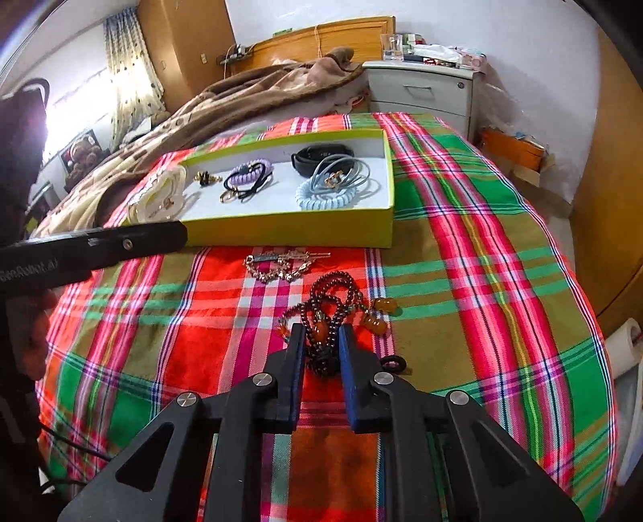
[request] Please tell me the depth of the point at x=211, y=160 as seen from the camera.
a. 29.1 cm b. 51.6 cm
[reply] a
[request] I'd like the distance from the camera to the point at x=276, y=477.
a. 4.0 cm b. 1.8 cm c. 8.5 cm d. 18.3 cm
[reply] c
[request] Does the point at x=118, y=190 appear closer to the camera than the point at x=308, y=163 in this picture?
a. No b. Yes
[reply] a
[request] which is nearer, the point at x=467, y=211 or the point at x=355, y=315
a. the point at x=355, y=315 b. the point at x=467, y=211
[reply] a
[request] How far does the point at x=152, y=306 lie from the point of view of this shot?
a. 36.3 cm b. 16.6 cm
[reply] b
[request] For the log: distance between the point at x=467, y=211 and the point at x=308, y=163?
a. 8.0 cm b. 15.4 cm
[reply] b
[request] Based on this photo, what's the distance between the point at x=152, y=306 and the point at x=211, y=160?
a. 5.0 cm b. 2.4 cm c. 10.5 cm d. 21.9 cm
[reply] d
